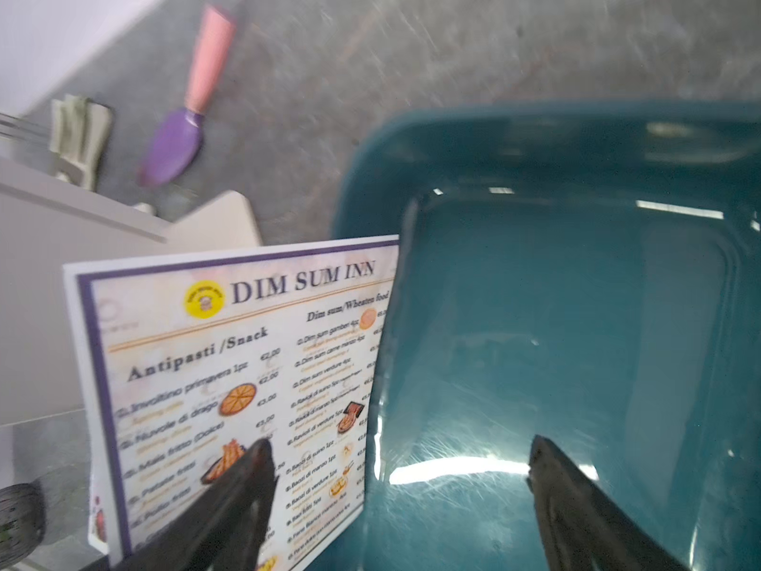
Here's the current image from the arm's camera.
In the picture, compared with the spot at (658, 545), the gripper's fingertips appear higher.
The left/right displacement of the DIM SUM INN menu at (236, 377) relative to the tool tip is 7 cm left.
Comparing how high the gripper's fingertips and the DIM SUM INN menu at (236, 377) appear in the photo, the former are lower.
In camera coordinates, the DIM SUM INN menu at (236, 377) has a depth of 14 cm.
